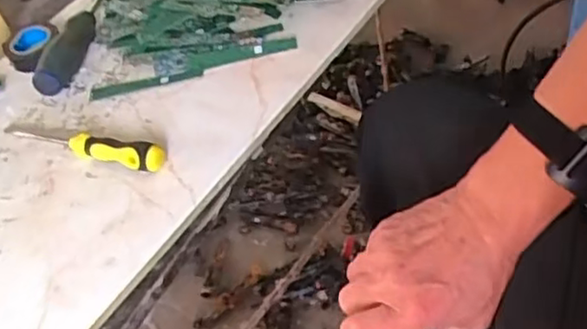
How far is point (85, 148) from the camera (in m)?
0.540
